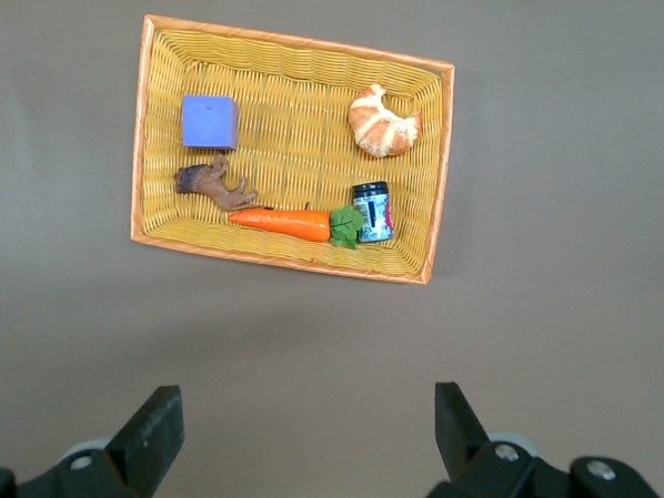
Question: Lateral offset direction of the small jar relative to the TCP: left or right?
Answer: right

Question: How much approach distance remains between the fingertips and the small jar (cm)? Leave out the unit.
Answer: 41.5

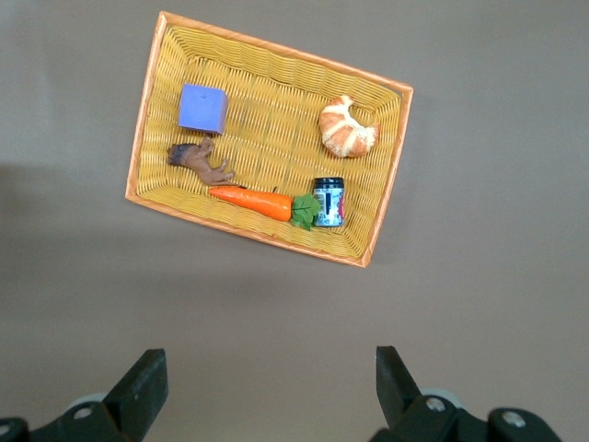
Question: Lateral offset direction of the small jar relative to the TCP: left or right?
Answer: right

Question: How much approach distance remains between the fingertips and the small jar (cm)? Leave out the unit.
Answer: 40.9

